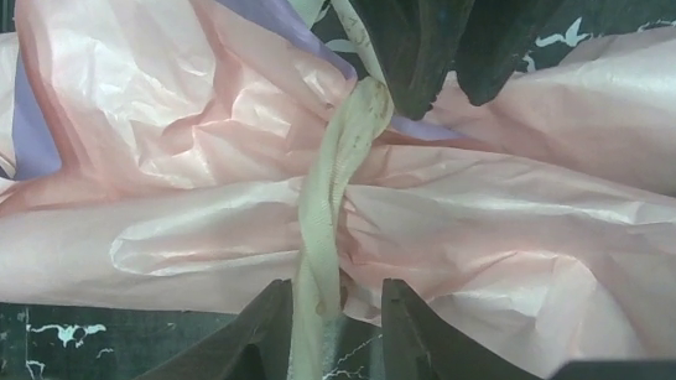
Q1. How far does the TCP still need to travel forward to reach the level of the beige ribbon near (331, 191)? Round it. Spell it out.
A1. Three centimetres.

